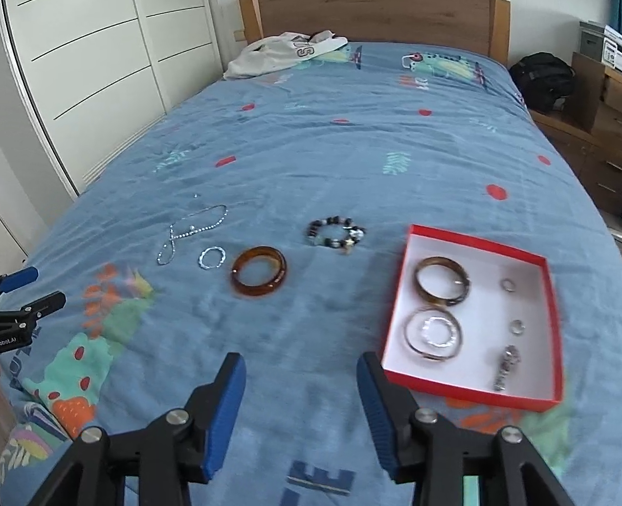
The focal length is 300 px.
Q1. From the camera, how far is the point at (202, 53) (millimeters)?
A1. 1555 mm.

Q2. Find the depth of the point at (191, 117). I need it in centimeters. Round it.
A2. 92 cm.

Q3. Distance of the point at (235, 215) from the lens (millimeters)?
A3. 477 mm.

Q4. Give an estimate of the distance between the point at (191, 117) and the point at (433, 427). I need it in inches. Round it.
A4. 43 in.

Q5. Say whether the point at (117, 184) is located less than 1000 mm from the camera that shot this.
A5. Yep.

